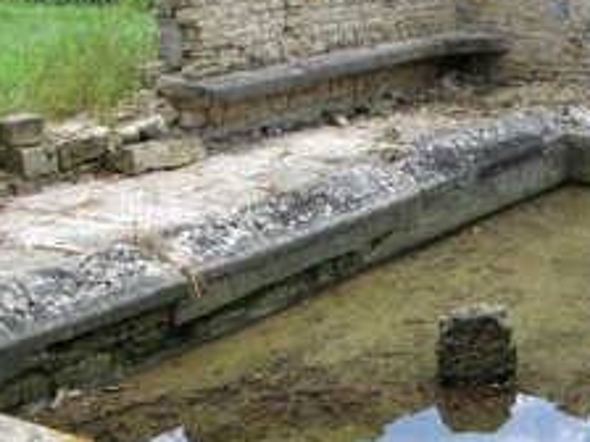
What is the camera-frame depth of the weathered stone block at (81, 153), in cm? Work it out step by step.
Opposite edges: (57, 158), (107, 141)
Physical size across the line of sight ≈ 35.2 cm
Size in the image = √((107 − 57)² + (158 − 141)²) = 53 px
Focal length ≈ 1120 px
Distance from the camera = focal length × physical size ÷ size in the image = 1120 × 35.2 ÷ 53 = 743.8 cm
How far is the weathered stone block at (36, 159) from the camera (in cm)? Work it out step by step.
Opposite edges: (9, 161), (58, 161)
Physical size across the line of sight ≈ 31.5 cm
Size in the image = 58 − 9 = 49 px
Distance from the camera = focal length × physical size ÷ size in the image = 1120 × 31.5 ÷ 49 = 720.0 cm
